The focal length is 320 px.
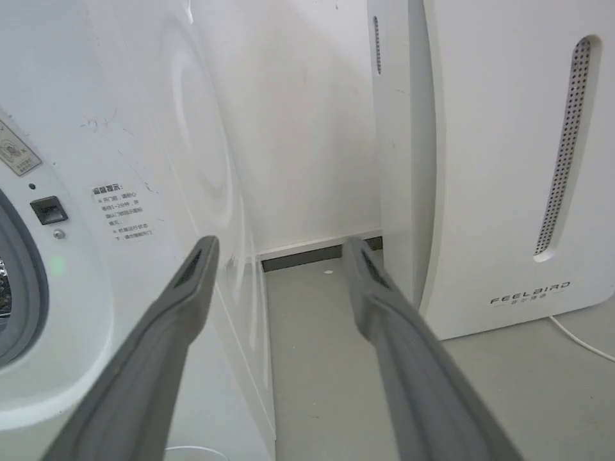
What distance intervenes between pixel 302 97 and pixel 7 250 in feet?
2.013

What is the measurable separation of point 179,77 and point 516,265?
1.883 feet

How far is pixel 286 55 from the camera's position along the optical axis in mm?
663

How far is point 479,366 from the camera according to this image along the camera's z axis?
0.591m

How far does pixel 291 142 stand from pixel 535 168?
47.7 centimetres

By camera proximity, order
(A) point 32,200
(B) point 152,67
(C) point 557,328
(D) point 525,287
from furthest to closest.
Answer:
1. (C) point 557,328
2. (D) point 525,287
3. (B) point 152,67
4. (A) point 32,200

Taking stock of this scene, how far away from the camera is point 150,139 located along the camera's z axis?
228 mm

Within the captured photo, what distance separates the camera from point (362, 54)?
686 mm

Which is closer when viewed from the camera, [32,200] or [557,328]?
[32,200]

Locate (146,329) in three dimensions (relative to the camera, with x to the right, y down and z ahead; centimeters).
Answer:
(-3.7, 2.3, 6.9)

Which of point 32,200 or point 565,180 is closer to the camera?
point 32,200

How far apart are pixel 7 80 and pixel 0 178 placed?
0.089m

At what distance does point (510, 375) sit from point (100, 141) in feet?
2.254

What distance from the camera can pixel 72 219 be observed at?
0.244m

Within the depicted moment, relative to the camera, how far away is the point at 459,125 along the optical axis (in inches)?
15.76

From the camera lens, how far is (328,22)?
2.124 ft

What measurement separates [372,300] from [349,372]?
22.97 inches

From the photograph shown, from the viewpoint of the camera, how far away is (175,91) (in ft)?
1.117

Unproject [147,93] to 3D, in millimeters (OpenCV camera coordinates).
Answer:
(-126, -108, 234)

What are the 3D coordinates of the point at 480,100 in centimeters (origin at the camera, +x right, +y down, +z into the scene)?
(20.4, -15.4, 39.0)

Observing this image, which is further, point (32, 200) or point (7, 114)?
point (32, 200)

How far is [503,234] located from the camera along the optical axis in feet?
1.637

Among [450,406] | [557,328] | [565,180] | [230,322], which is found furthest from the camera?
[557,328]
